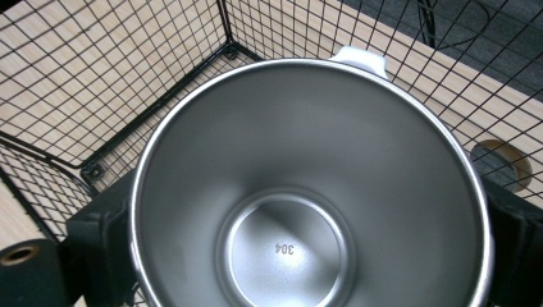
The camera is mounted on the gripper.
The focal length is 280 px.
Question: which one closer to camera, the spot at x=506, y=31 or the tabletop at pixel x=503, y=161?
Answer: I'd say the tabletop at pixel x=503, y=161.

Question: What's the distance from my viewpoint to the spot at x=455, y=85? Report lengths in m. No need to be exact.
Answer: Around 0.27 metres.

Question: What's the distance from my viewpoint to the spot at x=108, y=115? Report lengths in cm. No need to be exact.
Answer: The camera is 28 centimetres from the spot at x=108, y=115.

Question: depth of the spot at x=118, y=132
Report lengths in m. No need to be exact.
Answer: Around 0.27 metres.

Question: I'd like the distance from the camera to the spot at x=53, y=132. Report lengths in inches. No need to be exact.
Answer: 11 inches or so.

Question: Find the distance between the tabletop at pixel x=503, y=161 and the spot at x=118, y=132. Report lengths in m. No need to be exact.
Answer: Somewhere around 0.35 metres.

